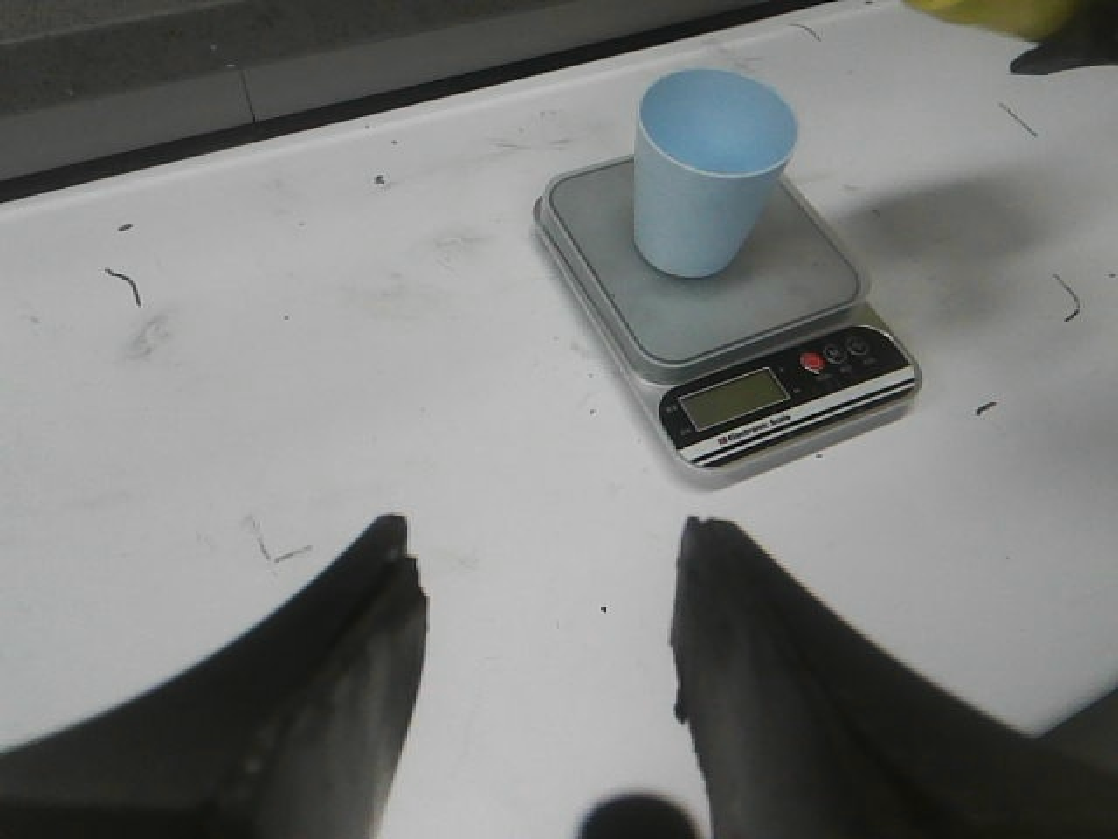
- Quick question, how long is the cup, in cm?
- 9.9 cm
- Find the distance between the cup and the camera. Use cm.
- 43.2 cm
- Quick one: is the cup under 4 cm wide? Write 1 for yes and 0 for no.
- 0
